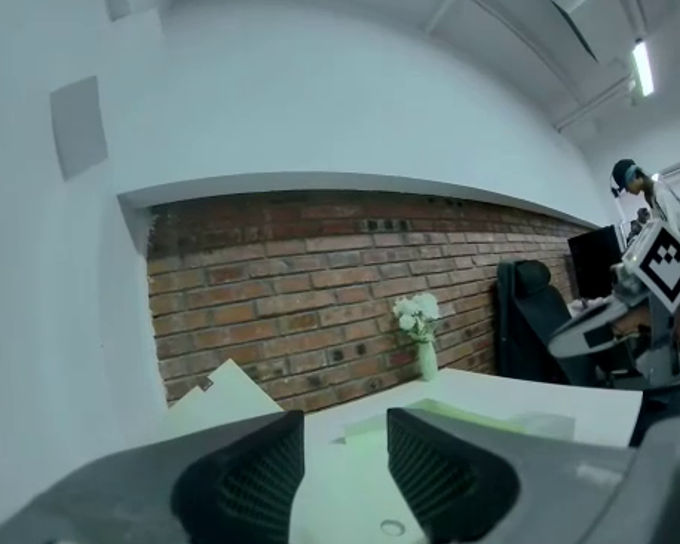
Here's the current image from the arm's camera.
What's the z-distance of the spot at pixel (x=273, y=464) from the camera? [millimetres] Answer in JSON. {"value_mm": 63}
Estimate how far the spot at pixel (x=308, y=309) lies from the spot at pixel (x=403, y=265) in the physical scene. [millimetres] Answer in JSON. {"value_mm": 373}
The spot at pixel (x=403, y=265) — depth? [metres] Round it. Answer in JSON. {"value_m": 0.78}
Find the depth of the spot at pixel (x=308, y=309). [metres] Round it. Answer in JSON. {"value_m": 0.64}
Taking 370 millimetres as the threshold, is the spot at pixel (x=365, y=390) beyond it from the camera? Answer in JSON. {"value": true}
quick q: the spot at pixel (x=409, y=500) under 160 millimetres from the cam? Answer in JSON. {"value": true}
